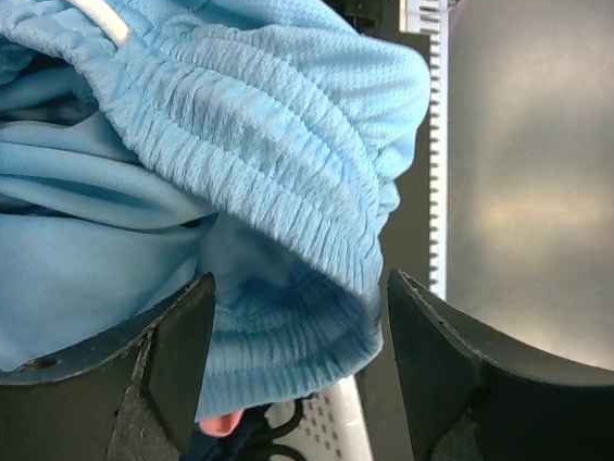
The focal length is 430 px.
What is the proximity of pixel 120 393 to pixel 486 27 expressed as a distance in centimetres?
42.3

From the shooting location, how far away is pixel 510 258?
36.6 cm

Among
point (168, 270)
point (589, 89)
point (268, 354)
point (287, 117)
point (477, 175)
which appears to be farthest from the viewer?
point (589, 89)

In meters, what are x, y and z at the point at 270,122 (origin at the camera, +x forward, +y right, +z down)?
(0.116, -0.010, -0.029)

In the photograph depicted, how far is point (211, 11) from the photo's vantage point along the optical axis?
0.436 ft

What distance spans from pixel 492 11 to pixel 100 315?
41.5 cm

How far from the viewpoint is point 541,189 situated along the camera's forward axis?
37.8cm

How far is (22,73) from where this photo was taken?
126mm

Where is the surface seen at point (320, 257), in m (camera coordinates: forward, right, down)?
(0.122, 0.004, 0.008)

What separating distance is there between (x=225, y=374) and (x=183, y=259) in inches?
1.76

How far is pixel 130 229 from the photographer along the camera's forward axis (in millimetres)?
128

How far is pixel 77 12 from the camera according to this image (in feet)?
0.389

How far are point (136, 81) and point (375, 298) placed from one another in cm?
9.8

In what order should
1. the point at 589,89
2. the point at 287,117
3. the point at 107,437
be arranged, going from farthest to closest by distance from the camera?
the point at 589,89 > the point at 287,117 > the point at 107,437

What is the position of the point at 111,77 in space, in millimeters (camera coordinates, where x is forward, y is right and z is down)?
(111, -51, -40)

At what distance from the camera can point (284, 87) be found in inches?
4.68

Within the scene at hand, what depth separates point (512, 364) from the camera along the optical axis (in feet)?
0.235

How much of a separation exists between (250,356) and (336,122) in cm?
9.2

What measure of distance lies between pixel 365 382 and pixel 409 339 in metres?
0.231

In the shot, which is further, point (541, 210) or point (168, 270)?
point (541, 210)

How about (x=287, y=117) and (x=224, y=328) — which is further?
(x=224, y=328)

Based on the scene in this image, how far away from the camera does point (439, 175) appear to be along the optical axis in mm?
361

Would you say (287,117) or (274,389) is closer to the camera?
(287,117)
